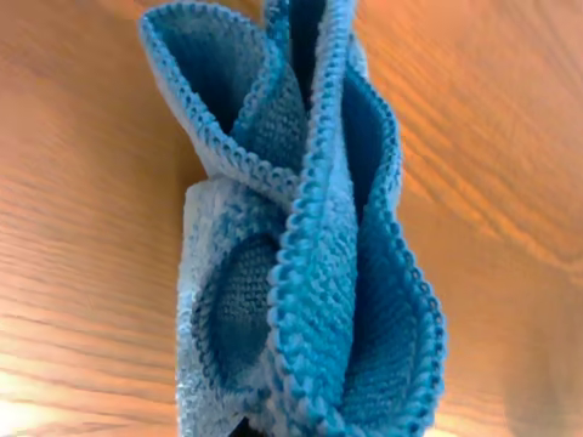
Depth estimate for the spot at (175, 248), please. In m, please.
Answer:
0.207
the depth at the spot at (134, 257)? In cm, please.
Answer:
19.7
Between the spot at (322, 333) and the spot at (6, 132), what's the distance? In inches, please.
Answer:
6.4
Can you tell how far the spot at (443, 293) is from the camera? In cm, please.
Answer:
31.5
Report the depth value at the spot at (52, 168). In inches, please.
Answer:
7.0
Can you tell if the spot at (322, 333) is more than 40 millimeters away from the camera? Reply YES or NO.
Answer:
YES.
